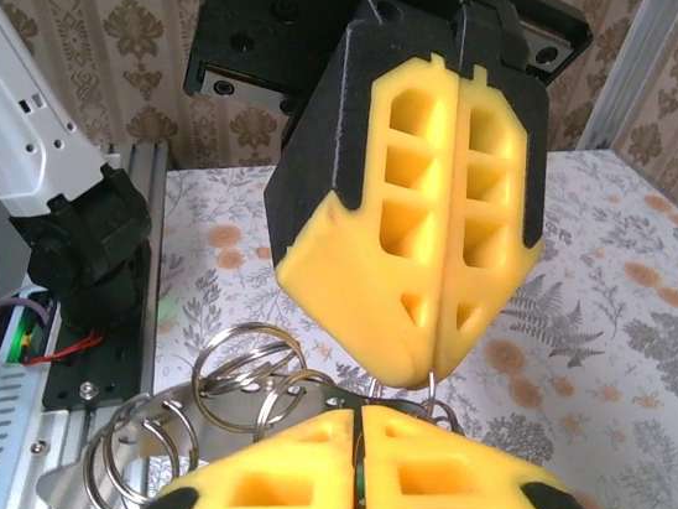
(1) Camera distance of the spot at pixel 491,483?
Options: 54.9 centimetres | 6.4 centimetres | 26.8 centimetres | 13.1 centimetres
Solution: 6.4 centimetres
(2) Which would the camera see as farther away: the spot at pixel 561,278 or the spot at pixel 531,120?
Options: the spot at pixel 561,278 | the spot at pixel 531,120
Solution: the spot at pixel 561,278
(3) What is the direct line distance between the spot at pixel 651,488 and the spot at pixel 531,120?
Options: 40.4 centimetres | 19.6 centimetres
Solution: 40.4 centimetres
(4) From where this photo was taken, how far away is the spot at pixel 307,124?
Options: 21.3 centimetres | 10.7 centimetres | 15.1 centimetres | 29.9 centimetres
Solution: 10.7 centimetres
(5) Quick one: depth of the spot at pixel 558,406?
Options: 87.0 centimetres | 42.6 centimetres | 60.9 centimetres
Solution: 42.6 centimetres
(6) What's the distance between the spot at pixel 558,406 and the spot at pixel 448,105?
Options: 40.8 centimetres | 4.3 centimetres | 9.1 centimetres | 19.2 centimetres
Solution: 40.8 centimetres
